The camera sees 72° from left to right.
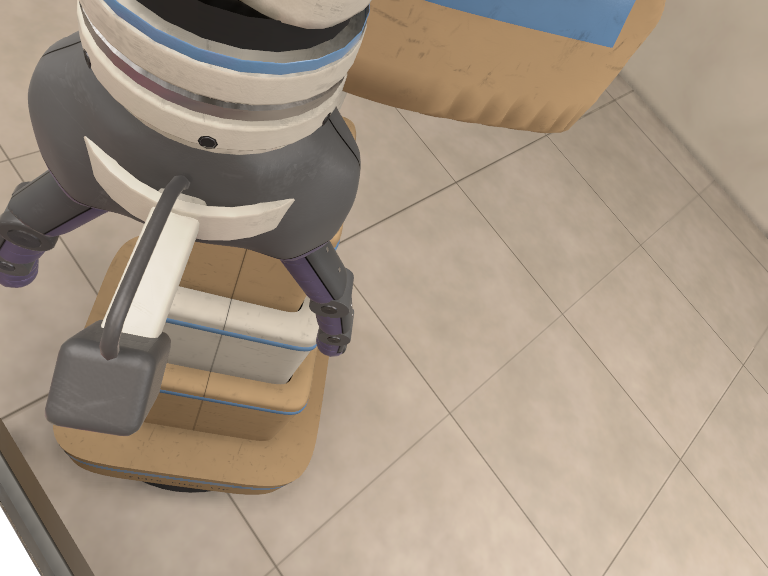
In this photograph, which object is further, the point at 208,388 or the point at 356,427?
the point at 356,427

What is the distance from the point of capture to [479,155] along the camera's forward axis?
2025 mm

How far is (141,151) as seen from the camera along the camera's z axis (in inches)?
4.84

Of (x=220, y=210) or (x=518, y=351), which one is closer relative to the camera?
(x=220, y=210)

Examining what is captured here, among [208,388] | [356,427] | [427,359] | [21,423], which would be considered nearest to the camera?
[208,388]

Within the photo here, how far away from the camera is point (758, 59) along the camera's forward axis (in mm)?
2254

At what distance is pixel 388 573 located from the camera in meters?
1.259

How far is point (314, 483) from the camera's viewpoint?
128.5 cm

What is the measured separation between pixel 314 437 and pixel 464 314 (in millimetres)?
714

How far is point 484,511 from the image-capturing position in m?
1.414

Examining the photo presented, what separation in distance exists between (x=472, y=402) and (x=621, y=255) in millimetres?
978

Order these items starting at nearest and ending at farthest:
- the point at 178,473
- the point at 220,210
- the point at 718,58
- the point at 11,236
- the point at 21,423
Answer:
the point at 220,210 → the point at 11,236 → the point at 178,473 → the point at 21,423 → the point at 718,58

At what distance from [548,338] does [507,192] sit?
583 millimetres

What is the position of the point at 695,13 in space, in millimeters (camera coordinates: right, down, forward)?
(1379, -1215, 2342)

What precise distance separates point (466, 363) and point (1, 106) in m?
1.461

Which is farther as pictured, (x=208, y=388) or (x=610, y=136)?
(x=610, y=136)

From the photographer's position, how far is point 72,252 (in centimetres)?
130.9

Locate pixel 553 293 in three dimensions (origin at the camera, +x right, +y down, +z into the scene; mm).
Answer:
(594, 19, 1855)

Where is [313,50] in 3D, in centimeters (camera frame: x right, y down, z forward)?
(-1.4, -4.9, 10.8)

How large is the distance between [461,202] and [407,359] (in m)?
0.655

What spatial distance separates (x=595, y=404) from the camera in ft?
5.613

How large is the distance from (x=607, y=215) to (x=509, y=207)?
48.6 cm

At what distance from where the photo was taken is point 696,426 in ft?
6.016
